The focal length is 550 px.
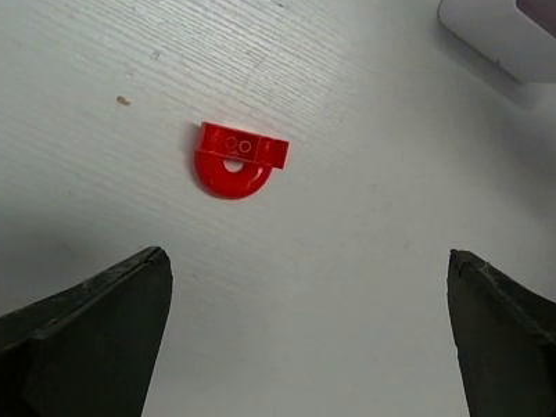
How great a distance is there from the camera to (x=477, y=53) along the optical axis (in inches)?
13.81

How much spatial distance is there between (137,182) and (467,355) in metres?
0.219

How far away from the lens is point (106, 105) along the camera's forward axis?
0.946 feet

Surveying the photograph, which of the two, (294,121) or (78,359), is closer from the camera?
(78,359)

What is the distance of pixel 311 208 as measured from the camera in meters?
0.335

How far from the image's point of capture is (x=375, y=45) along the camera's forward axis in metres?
0.327

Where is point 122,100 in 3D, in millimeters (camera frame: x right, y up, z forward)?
(-80, 56, 291)

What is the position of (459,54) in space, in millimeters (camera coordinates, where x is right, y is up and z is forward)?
(119, 101, 347)

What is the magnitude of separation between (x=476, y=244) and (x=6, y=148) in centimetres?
29.9

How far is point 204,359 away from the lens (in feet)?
1.091

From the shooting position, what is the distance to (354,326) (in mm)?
361

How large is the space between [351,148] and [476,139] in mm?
95

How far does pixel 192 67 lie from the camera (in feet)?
0.976

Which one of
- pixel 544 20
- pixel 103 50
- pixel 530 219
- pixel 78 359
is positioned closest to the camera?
pixel 78 359

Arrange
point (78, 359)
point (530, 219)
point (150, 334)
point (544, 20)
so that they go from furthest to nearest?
1. point (530, 219)
2. point (544, 20)
3. point (150, 334)
4. point (78, 359)

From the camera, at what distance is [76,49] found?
10.99 inches

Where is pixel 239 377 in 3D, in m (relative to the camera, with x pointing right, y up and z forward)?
(-0.023, -0.105, 0.342)

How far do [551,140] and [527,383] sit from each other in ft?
1.144

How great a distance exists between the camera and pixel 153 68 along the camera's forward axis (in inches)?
11.49

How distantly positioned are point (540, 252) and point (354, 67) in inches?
8.24

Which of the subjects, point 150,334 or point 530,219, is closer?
point 150,334

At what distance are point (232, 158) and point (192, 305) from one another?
0.300ft
